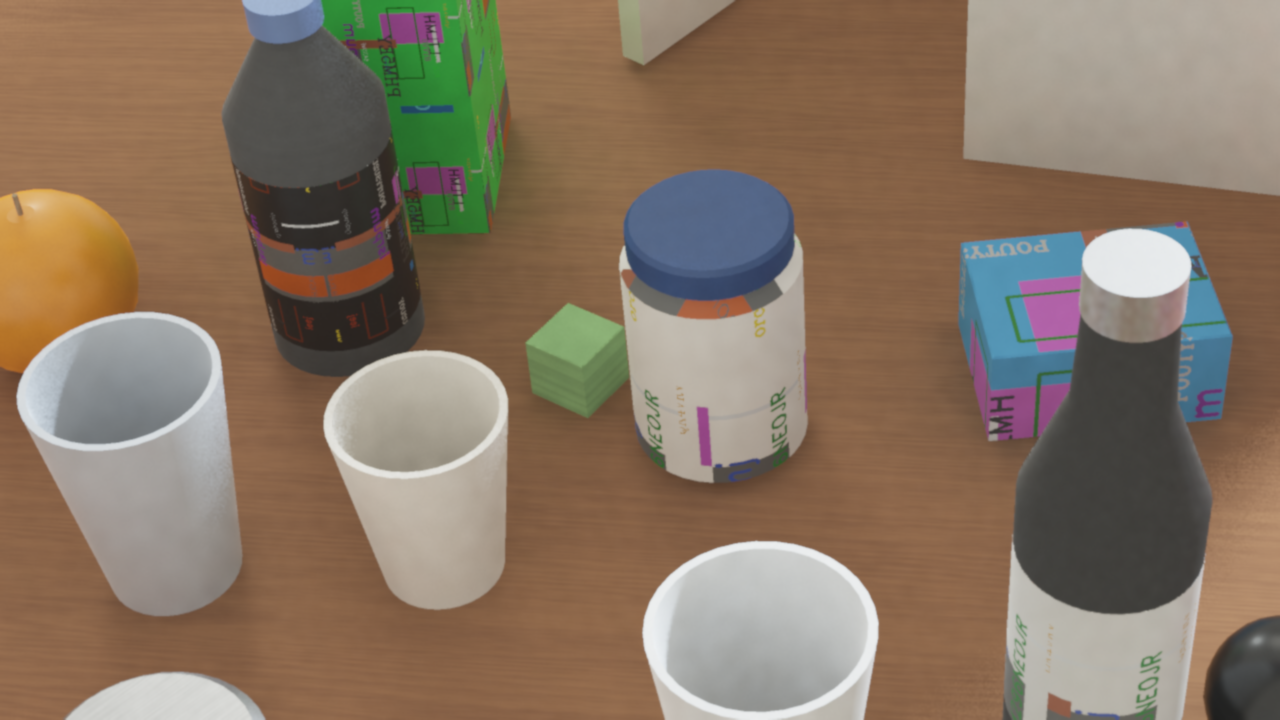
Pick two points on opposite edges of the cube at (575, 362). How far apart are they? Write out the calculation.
True size ≈ 4.0 cm
Edge pixels: (557, 403), (597, 316)
Size in pixels = √((597 - 557)² + (403 - 316)²) = 96 px
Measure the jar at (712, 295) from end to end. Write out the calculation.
True size ≈ 12.5 cm
Edge pixels: (705, 170), (724, 481)
Size in pixels = √((724 - 705)² + (481 - 170)²) = 312 px
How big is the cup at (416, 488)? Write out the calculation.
True size ≈ 9.9 cm
Edge pixels: (416, 351), (416, 606)
Size in pixels = 606 - 351 = 255 px
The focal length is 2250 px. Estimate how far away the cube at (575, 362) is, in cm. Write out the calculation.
Distance = focal length × true size / size in pixels = 2250 × 4.0 / 96 = 93.8 cm
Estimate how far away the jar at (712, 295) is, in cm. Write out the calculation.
Distance = focal length × true size / size in pixels = 2250 × 12.5 / 312 = 90.1 cm
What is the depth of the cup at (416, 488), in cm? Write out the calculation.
Distance = focal length × true size / size in pixels = 2250 × 9.9 / 255 = 87.4 cm
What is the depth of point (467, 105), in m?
0.990
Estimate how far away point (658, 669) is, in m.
0.712
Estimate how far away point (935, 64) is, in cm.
111.4
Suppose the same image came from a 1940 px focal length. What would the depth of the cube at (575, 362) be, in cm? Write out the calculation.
Distance = focal length × true size / size in pixels = 1940 × 4.0 / 96 = 80.8 cm
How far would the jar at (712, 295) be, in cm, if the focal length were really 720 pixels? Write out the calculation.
Distance = focal length × true size / size in pixels = 720 × 12.5 / 312 = 28.8 cm
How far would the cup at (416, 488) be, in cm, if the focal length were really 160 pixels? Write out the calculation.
Distance = focal length × true size / size in pixels = 160 × 9.9 / 255 = 6.2 cm
